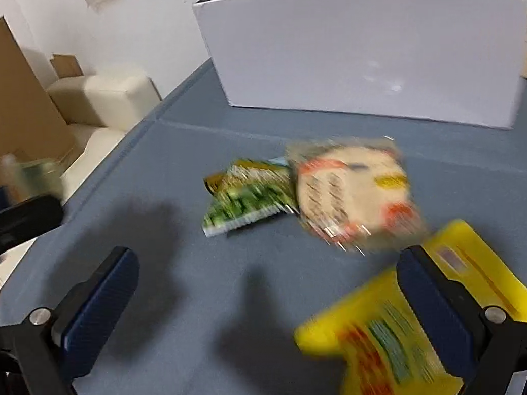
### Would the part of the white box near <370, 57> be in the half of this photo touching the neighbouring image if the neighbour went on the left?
no

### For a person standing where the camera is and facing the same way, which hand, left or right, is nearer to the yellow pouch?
right

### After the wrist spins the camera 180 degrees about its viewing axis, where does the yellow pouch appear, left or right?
left

